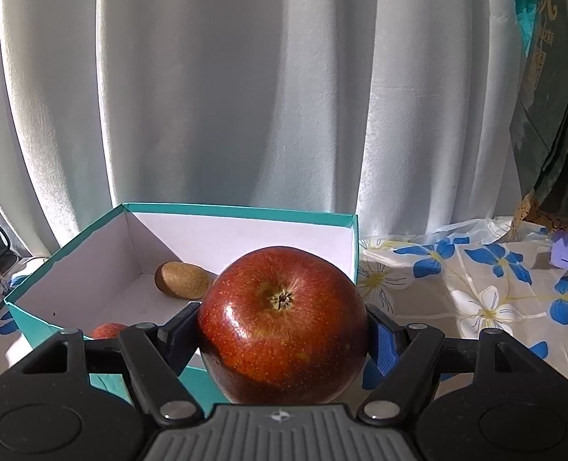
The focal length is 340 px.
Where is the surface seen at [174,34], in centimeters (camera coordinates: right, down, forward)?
(-12.8, -23.0, 34.4)

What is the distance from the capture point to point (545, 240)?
1.485 ft

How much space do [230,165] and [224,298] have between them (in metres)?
0.360

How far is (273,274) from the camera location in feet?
0.376

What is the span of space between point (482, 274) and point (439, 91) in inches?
9.68

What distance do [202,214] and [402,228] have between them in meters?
0.292

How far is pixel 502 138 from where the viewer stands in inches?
16.55

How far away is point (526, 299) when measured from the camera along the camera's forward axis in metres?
0.349

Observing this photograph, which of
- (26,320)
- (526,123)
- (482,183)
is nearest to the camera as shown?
(26,320)

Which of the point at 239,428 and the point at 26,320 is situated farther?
the point at 26,320

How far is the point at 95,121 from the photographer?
0.389 meters

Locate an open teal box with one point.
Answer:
(44, 314)

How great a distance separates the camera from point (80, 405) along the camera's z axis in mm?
51

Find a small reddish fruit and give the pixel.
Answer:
(108, 331)

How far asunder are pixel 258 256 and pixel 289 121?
33.9cm

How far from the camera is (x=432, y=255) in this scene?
447 mm

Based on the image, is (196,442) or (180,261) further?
(180,261)

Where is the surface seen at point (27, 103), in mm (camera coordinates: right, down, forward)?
(-337, -166, 339)

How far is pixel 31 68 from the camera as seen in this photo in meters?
0.320
